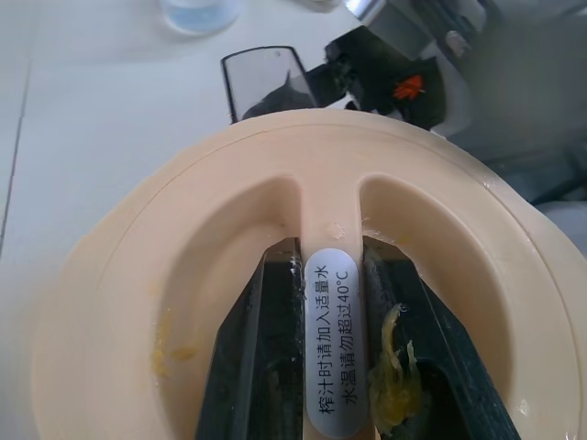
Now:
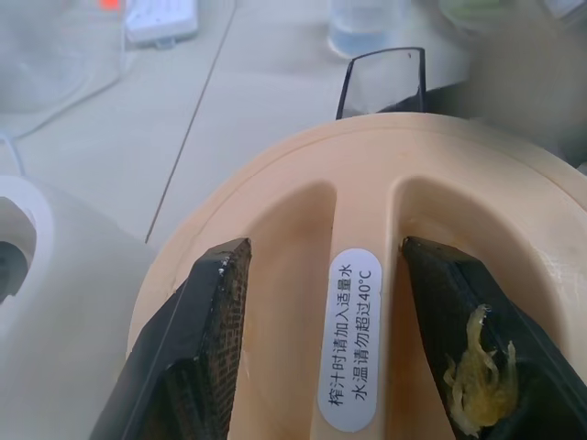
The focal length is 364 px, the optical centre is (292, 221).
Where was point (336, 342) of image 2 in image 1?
moved
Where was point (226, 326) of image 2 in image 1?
on the gripper
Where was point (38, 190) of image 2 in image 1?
out of view
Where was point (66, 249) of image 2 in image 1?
out of view
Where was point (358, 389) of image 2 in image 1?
moved
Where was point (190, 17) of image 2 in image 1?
out of view
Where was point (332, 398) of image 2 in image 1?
moved
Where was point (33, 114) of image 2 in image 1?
out of view
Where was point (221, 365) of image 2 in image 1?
on the gripper
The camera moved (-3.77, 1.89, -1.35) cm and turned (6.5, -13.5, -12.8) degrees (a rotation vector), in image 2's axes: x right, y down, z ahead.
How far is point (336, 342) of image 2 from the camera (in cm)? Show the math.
Match in image 1: it moved, so can't triangulate
Depth by eye: about 8.2 cm
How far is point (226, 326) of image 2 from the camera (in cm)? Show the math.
Match in image 1: it moves with the camera, so can't triangulate
Depth by eye: about 7.5 cm
